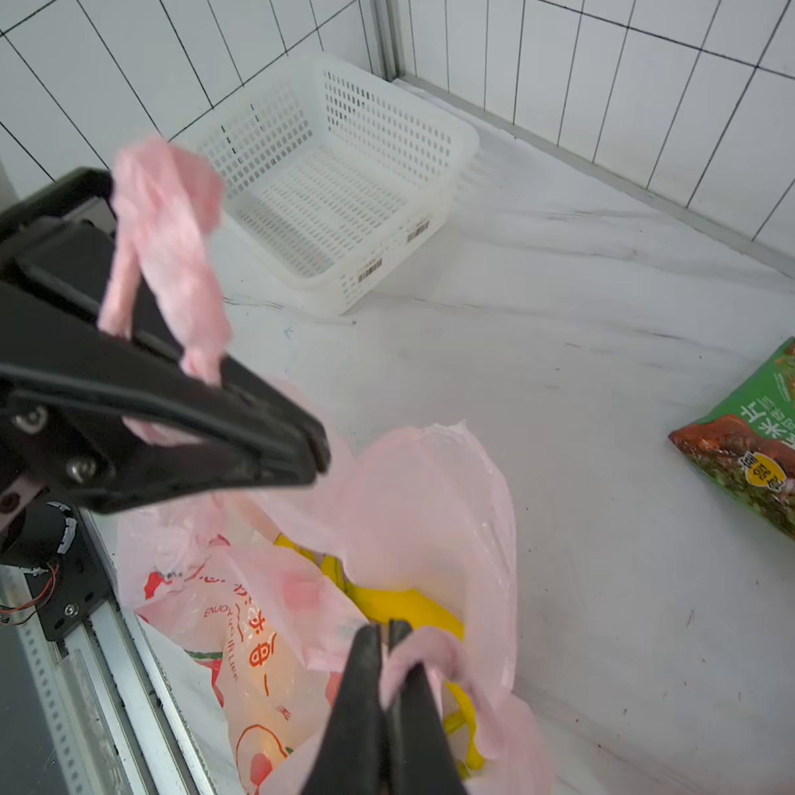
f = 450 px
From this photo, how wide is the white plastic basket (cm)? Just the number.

27.9

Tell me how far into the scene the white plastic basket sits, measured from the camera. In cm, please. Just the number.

66.0

